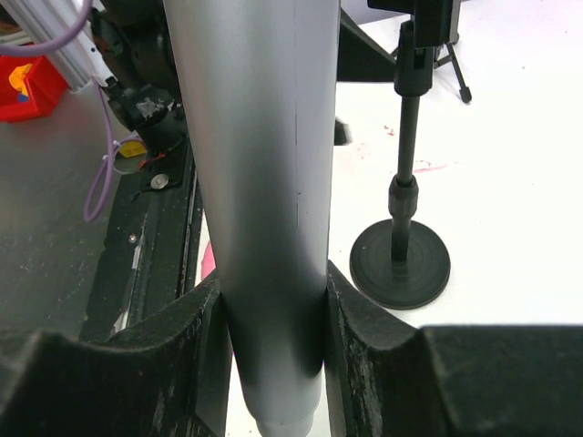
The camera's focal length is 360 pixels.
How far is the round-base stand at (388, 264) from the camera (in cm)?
38.9
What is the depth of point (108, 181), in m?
0.582
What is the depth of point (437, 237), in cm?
40.5
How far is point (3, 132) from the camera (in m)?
0.738
